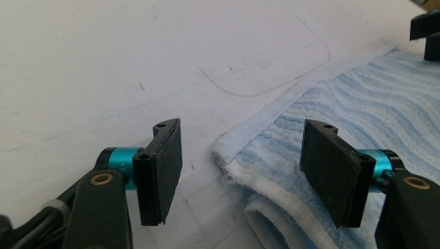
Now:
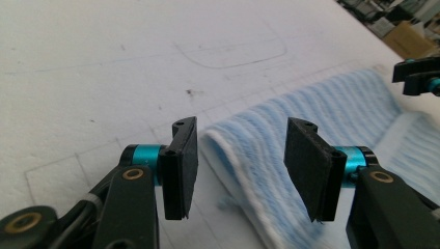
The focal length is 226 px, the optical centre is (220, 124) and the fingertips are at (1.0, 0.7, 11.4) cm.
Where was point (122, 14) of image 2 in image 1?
[138, 40]
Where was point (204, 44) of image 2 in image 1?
[236, 63]
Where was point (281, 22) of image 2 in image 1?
[319, 17]
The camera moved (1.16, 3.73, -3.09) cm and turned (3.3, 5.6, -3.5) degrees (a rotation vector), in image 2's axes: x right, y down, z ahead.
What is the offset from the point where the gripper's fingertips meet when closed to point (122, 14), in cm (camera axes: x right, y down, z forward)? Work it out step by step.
In image 1: (138, 40)
Lens distortion: small
With the camera's turn undone = (138, 40) rotated by (-3.3, -5.6, 3.5) degrees = (119, 46)
Shift in y = 46 − 14 = 32 px
Pixels from centre = 46 − 124 = -78 px
Depth = (focal length × move down − pixels from centre × move ahead) / shift = (226 × 3.73 − (-78) × (-3.09)) / 32 = (842.98 − 241.02) / 32 = 601.96 / 32 = 18.8 cm
Right of the camera ≈ -8.2 cm
Down from the camera ≈ -9.3 cm
Offset = (right, down, depth) − fingertips = (-8.2, -9.3, 18.8) − (1.0, 0.7, 11.4) = (-9.2, -10.0, 7.4) cm
If I closed now, would that point be between the fingertips? no
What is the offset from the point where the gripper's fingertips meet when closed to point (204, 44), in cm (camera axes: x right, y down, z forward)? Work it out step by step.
In image 1: (236, 63)
Lens distortion: small
With the camera's turn undone = (236, 63) rotated by (-3.3, -5.6, 3.5) degrees = (217, 77)
Shift in y = 77 − 44 = 33 px
Pixels from centre = 77 − 124 = -47 px
Depth = (focal length × move down − pixels from centre × move ahead) / shift = (226 × 3.73 − (-47) × (-3.09)) / 33 = (842.98 − 145.23) / 33 = 697.75 / 33 = 21.1 cm
Right of the camera = (x − centre x) × depth / focal length = (204 − 220) × 21.1 / 226 = -1.5 cm
Down from the camera = (y − centre y) × depth / focal length = (44 − 124) × 21.1 / 226 = -7.5 cm
Offset = (right, down, depth) − fingertips = (-1.5, -7.5, 21.1) − (1.0, 0.7, 11.4) = (-2.5, -8.2, 9.7) cm
If I closed now, would that point be between the fingertips? no
